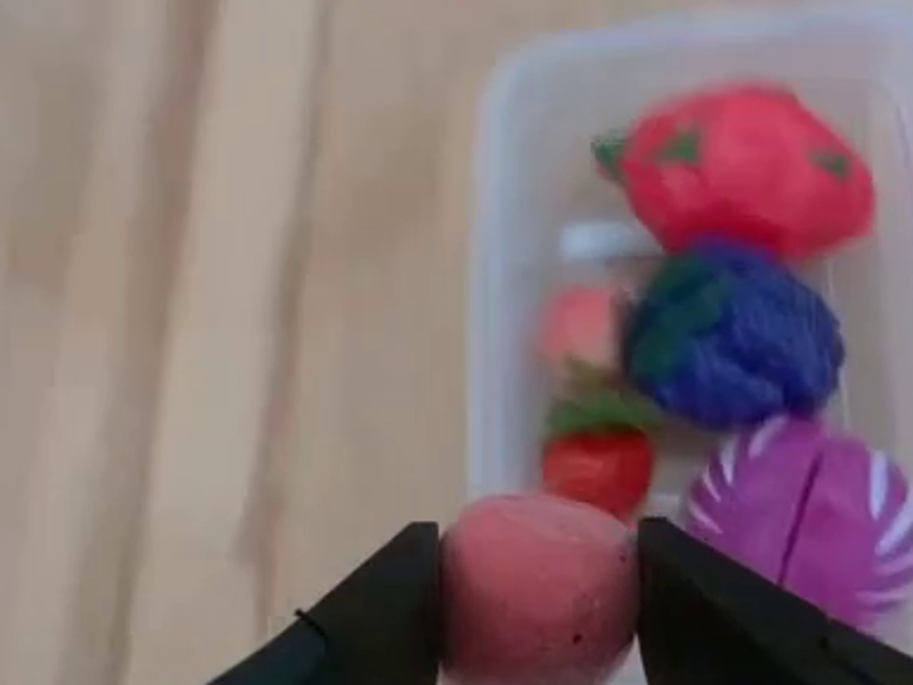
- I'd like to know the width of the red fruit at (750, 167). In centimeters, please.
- 4.3 cm.
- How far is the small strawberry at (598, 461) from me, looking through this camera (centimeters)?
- 20.0 cm.
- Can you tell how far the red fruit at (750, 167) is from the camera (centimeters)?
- 19.5 cm.
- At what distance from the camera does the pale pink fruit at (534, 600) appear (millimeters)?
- 94 mm.
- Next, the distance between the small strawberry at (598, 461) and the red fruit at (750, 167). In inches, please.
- 3.3 in.
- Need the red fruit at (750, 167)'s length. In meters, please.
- 0.066 m.
